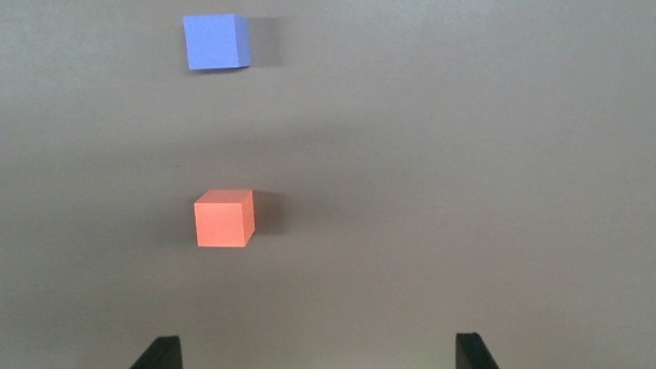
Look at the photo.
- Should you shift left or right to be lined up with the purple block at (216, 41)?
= left
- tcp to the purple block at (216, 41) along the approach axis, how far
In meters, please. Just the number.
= 0.393
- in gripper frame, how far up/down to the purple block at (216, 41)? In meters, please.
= up 0.166
